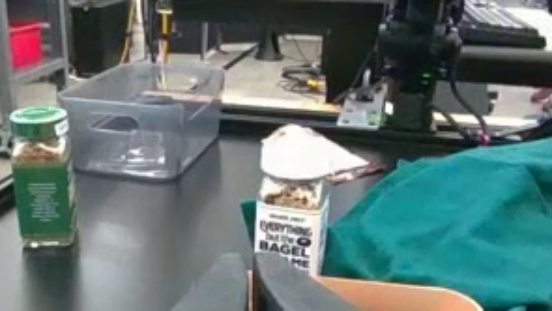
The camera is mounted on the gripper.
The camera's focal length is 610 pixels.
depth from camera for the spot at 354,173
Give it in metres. Approximately 0.659 m.
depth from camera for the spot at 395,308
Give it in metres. Approximately 0.321 m.
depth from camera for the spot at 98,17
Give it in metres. Approximately 4.281 m.
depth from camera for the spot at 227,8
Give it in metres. Approximately 1.121 m.
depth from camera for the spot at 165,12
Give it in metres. Approximately 1.148 m.
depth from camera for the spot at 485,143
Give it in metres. Approximately 0.738 m.
